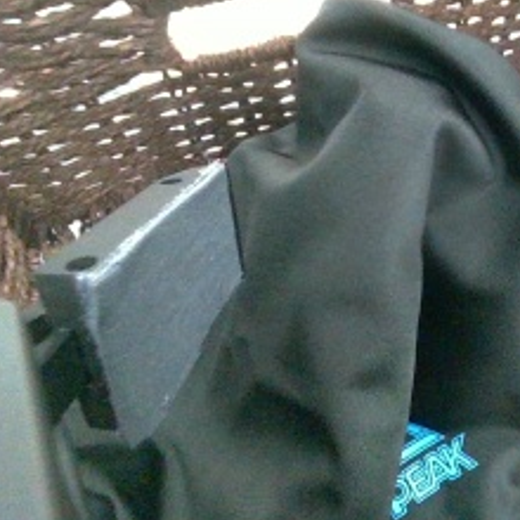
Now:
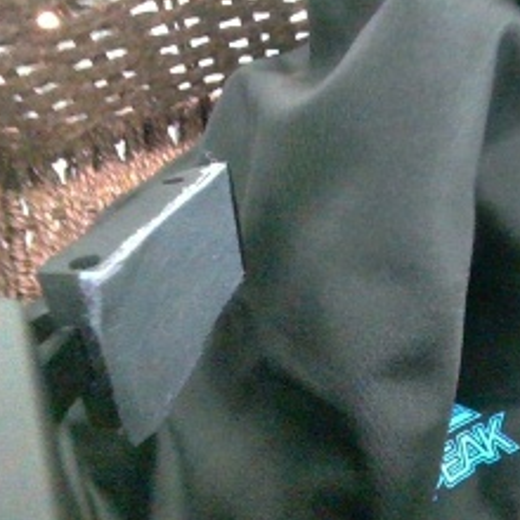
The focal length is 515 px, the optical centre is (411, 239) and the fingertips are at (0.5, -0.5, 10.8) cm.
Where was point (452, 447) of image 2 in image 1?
[420, 467]
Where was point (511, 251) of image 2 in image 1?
[457, 292]
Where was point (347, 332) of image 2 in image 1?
[325, 354]
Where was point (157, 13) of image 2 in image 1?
[169, 99]
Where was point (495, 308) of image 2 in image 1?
[446, 340]
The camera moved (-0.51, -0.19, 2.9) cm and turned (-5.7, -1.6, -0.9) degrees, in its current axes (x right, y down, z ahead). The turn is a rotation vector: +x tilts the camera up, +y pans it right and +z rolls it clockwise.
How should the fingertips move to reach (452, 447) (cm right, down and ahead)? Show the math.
In image 1: (420, 467)
Lens distortion: small
With the camera's turn undone = (420, 467) rotated by (5.7, 1.6, 0.9) degrees = (431, 408)
Disparity in y = 408 − 447 = -39 px
Pixels from centre = 408 − 239 = 169 px
Depth = (focal length × move down − pixels from centre × move ahead) ÷ disparity = (515 × (-0.19) − 169 × 2.9) ÷ (-39) = (-97.85 − 490.1) ÷ (-39) = -587.95 ÷ (-39) = 15.1 cm
Right of the camera = (x − centre x) × depth ÷ focal length = (452 − 411) × 15.1 ÷ 515 = 1.2 cm
Down from the camera = (y − centre y) × depth ÷ focal length = (447 − 239) × 15.1 ÷ 515 = 6.1 cm
Offset = (right, down, depth) − fingertips = (1.2, 6.1, 15.1) − (0.5, -0.5, 10.8) = (0.7, 6.6, 4.3) cm
Between the fingers? no
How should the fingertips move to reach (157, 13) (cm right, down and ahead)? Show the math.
In image 1: (169, 99)
Lens distortion: small
With the camera's turn undone = (169, 99) rotated by (5.7, 1.6, 0.9) degrees = (181, 41)
Disparity in y = 41 − 13 = 28 px
Pixels from centre = 41 − 239 = -198 px
Depth = (focal length × move down − pixels from centre × move ahead) ÷ disparity = (515 × (-0.19) − (-198) × 2.9) ÷ 28 = (-97.85 − (-574.2)) ÷ 28 = 476.35 ÷ 28 = 17.0 cm
Right of the camera = (x − centre x) × depth ÷ focal length = (157 − 411) × 17.0 ÷ 515 = -8.4 cm
Down from the camera = (y − centre y) × depth ÷ focal length = (13 − 239) × 17.0 ÷ 515 = -7.5 cm
Offset = (right, down, depth) − fingertips = (-8.4, -7.5, 17.0) − (0.5, -0.5, 10.8) = (-8.9, -7.0, 6.2) cm
Between the fingers? no
